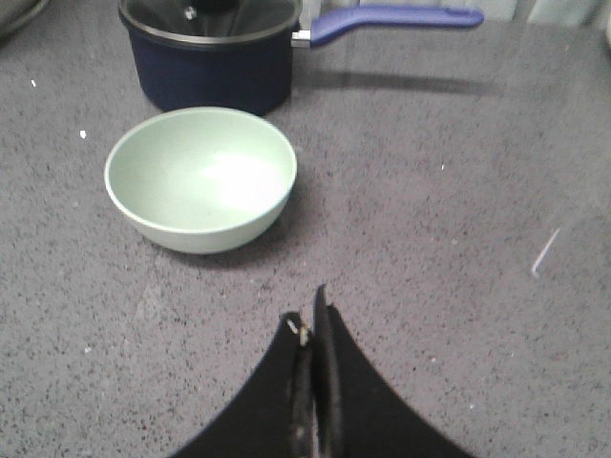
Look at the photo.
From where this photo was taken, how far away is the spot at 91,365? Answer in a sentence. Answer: From the viewpoint of this photo, the spot at 91,365 is 28.7 centimetres away.
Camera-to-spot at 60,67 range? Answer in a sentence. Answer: The estimated depth of the spot at 60,67 from the camera is 50.8 centimetres.
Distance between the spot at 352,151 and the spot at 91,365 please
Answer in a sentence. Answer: Going straight from the spot at 352,151 to the spot at 91,365 covers 27.3 centimetres.
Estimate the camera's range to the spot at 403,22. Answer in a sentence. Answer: Looking through the camera, the spot at 403,22 is about 42.2 centimetres away.
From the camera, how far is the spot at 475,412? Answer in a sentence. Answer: The camera is separated from the spot at 475,412 by 27.8 centimetres.
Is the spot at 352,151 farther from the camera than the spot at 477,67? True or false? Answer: false
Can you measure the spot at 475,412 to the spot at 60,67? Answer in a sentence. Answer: Taking depth into account, the spot at 475,412 and the spot at 60,67 are 51.4 centimetres apart.
